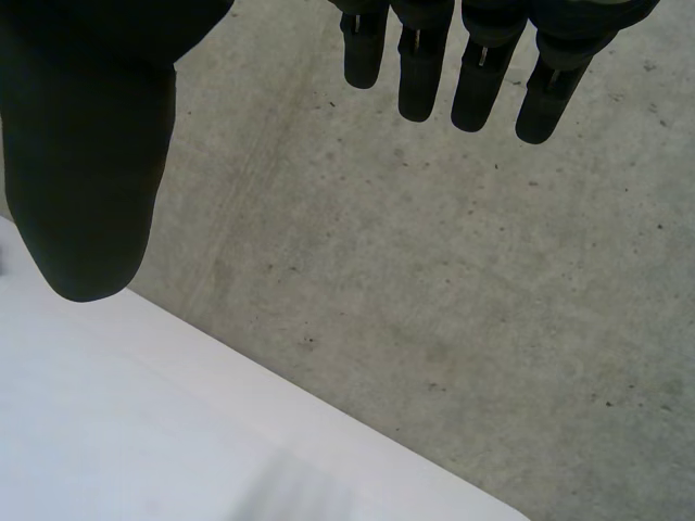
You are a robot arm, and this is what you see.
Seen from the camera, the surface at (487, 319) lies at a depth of 0.639 metres.
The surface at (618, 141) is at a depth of 0.596 metres.
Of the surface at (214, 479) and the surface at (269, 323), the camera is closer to the surface at (214, 479).
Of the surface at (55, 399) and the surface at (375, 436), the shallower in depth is the surface at (55, 399).
